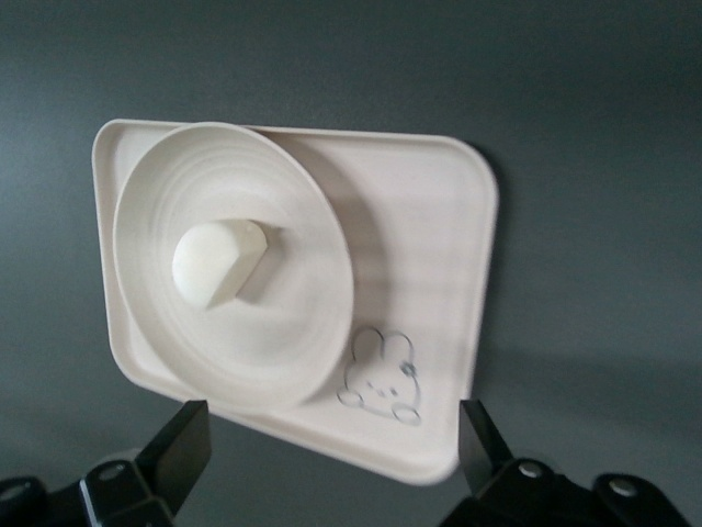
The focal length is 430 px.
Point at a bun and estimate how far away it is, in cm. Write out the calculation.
Pixel: (215, 265)
Endpoints: (184, 299), (243, 220)
Size in pixels = √((243 − 184)² + (299 − 220)²) = 99 px
Physical size ≈ 6.5 cm
Distance from the camera = focal length × physical size / size in pixels = 430 × 6.5 / 99 = 28.2 cm
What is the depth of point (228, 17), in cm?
27.2
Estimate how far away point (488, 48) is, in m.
0.219
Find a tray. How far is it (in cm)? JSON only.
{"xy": [433, 242], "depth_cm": 25.0}
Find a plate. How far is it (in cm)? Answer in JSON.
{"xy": [297, 329], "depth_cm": 30.2}
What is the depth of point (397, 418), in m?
0.287
